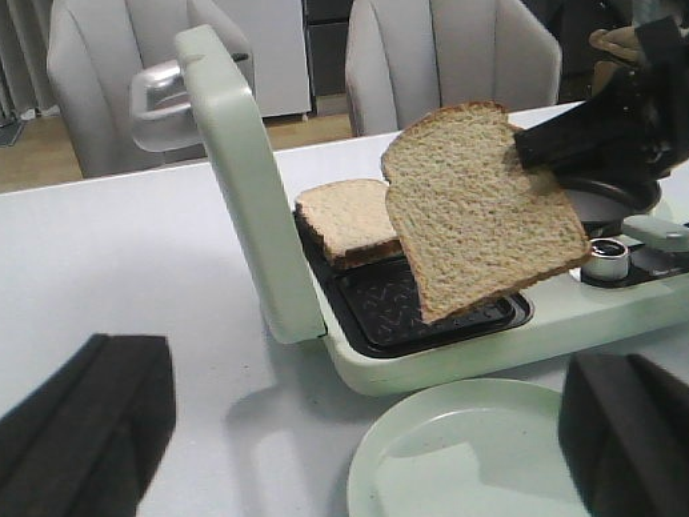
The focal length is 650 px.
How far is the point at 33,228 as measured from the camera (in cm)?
76.8

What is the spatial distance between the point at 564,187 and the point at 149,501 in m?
0.32

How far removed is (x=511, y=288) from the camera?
0.37 meters

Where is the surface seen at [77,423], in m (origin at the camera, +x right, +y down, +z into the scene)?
(-0.032, 0.020, 0.082)

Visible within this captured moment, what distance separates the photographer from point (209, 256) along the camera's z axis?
68.3cm

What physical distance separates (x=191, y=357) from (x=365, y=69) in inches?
36.31

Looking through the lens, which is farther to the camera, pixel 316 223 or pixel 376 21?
pixel 376 21

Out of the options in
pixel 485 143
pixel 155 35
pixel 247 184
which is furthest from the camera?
pixel 155 35

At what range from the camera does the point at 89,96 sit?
1.52m

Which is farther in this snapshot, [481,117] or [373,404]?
[373,404]

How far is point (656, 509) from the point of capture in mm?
76

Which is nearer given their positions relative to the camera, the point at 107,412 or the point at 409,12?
the point at 107,412

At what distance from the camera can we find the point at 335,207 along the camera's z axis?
1.928 ft

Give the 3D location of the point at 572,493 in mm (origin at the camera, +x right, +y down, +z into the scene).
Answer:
(134, 138, 388)

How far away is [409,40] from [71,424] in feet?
4.61

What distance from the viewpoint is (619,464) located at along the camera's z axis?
0.09 metres

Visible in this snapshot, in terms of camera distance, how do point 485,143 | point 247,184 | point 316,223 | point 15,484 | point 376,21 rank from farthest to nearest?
point 376,21 → point 316,223 → point 485,143 → point 247,184 → point 15,484

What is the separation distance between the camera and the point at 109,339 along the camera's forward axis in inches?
3.98

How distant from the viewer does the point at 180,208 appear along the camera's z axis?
788 mm

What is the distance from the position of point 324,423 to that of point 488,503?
12.4 centimetres

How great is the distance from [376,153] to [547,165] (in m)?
0.52

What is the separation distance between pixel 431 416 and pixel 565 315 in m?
0.12

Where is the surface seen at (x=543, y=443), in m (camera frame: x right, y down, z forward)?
(0.128, 0.119, 0.423)
